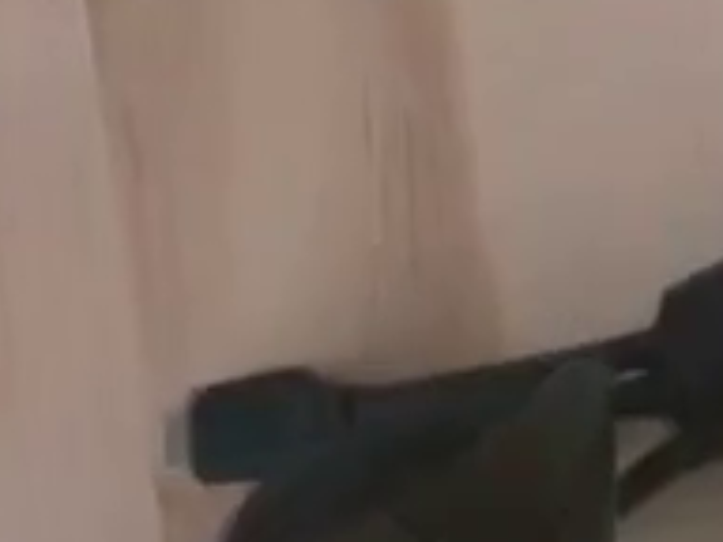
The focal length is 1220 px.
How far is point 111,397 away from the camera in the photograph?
0.167 m

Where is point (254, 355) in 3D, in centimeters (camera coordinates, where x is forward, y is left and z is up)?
(15.5, 1.2, -1.0)

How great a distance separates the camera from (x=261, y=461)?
14.6 centimetres

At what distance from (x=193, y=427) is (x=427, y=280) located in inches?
1.36

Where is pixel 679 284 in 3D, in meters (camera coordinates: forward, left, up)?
(0.117, -0.031, -0.001)

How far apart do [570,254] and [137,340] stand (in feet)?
0.197

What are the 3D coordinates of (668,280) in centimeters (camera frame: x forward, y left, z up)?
(12.6, -3.2, -0.1)

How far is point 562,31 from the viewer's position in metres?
0.133

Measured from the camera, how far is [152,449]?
16.3 cm

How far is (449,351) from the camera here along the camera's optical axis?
140 millimetres

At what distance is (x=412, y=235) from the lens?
0.469ft

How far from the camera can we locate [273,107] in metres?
0.154

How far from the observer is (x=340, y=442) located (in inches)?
5.44

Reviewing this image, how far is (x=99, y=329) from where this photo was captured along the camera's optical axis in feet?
0.551
